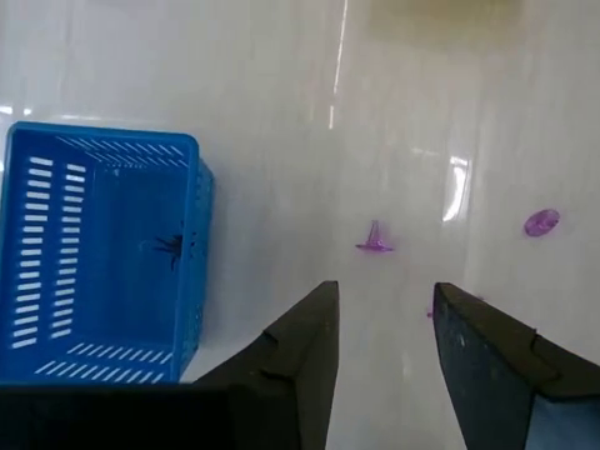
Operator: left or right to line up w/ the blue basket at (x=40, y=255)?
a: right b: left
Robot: b
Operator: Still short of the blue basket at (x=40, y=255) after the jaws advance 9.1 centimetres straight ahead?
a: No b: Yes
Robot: b
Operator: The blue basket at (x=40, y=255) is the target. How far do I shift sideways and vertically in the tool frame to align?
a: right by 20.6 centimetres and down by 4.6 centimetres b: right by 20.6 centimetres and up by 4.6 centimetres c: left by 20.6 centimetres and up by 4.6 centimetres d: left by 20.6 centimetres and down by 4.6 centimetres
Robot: d
